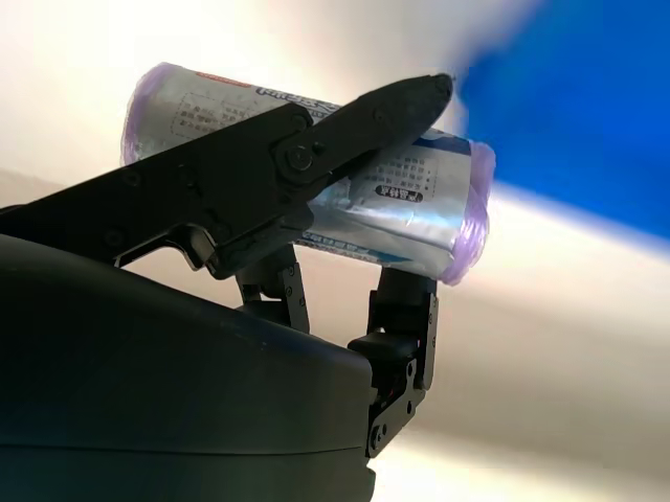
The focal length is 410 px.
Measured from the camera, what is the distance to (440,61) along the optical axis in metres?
0.26

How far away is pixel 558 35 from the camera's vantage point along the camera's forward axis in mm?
245

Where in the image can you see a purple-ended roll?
[358,218]

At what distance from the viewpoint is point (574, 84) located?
0.857 feet

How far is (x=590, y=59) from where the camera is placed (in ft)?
0.82
